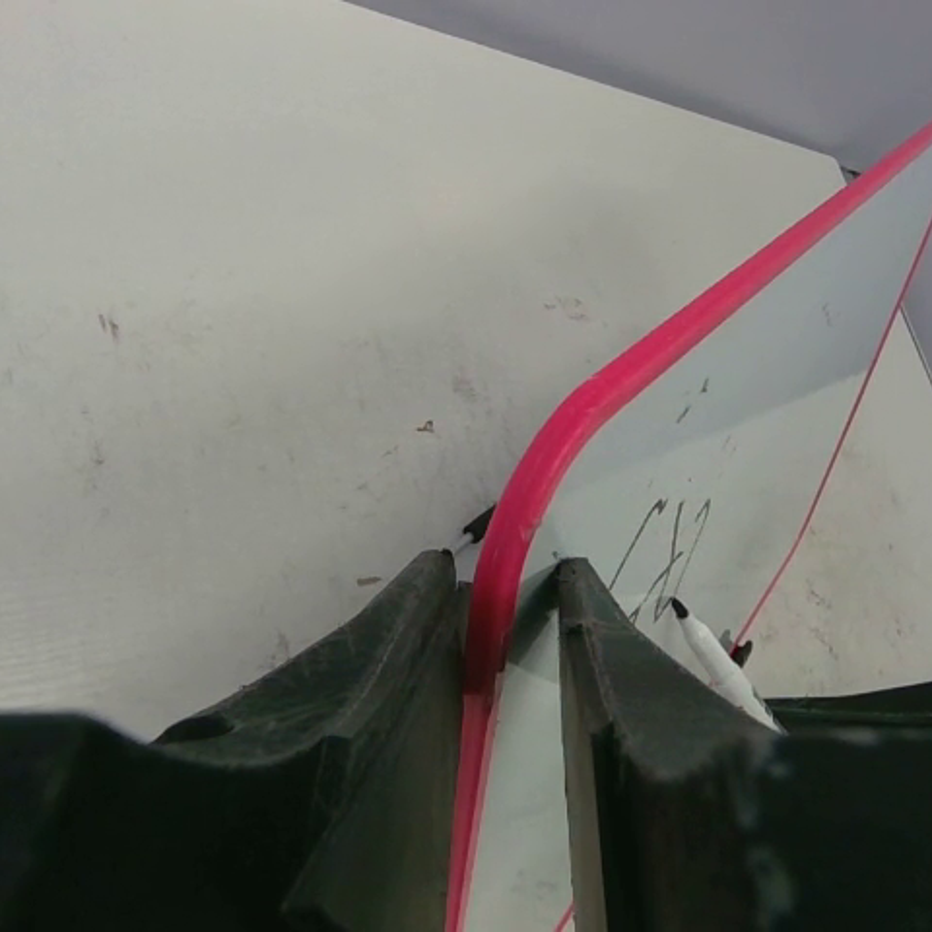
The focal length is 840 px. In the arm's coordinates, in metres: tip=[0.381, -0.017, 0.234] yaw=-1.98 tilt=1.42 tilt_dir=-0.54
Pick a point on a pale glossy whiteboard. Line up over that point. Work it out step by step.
Pale glossy whiteboard: at (668, 480)
Where the gripper would land: (506, 571)
Error right in the image ≈ 0.041 m
Error up in the image ≈ 0.031 m
Image right, in the arm's axes = (cos(yaw), sin(yaw)) = (cos(-1.98), sin(-1.98)) = (-0.398, -0.917)
Image up, in the arm's axes = (-sin(yaw), cos(yaw)) = (0.917, -0.398)
Move = error right × image right + error up × image up = 0.041 × (-0.398, -0.917) + 0.031 × (0.917, -0.398) = (0.012, -0.050) m
Goal = tip + move = (0.381, -0.017) + (0.012, -0.050) = (0.393, -0.067) m
Length of the move = √(0.012² + (-0.050)²) = 0.051 m
Already lined up (within 0.02 m)? 0.051 ≥ 0.02, so no
